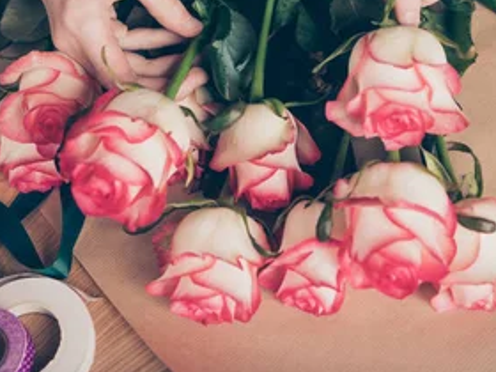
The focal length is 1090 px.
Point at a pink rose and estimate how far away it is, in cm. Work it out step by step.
Pixel: (126, 156)
Edge pixels: (93, 215), (160, 94)
Size in pixels = sqrt((160 - 93)**2 + (215 - 94)**2) = 138 px
Physical size ~ 9.0 cm
Distance = focal length * physical size / size in pixels = 1090 * 9.0 / 138 = 71.1 cm
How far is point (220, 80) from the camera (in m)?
0.80
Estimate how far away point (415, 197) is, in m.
0.69
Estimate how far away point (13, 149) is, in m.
0.80
